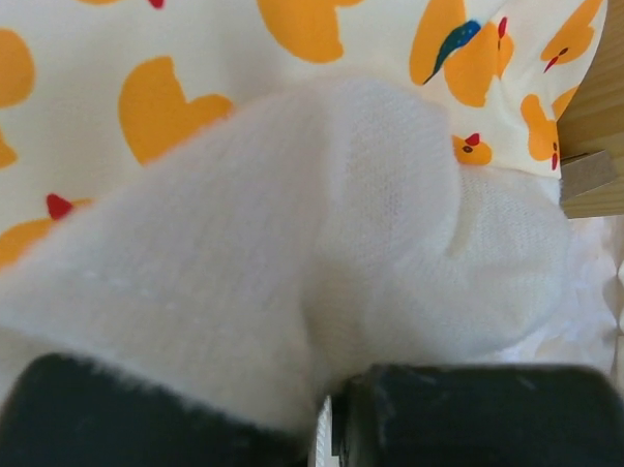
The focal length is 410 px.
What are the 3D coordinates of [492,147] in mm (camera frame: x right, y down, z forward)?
(38, -18, 84)

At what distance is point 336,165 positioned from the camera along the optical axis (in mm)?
65

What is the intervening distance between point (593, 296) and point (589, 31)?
19.7 cm

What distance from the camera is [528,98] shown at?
0.281ft

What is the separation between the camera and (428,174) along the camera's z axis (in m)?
0.072

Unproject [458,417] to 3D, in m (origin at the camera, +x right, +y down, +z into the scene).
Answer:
(0.011, 0.014, 0.030)

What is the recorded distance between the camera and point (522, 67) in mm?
82

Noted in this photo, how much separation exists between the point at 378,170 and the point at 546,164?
0.045m

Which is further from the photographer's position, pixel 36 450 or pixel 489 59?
pixel 489 59

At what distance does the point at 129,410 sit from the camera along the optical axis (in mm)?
32

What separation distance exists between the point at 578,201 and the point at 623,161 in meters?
0.019

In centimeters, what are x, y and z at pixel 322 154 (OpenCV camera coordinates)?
(0.2, -1.3, 6.4)

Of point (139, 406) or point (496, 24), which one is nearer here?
point (139, 406)

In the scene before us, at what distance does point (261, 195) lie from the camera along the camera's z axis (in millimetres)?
61

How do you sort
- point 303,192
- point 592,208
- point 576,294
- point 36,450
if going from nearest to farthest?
point 36,450 < point 303,192 < point 592,208 < point 576,294

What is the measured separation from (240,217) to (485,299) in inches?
1.79

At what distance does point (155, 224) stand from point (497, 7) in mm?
68

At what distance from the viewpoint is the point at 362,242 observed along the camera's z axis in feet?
0.219

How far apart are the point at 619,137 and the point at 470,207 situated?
6.4 centimetres

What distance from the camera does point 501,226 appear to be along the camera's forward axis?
77 mm

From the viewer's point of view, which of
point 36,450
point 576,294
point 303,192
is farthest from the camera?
point 576,294

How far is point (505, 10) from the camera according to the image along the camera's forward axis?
76 mm

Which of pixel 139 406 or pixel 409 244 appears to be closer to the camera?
pixel 139 406
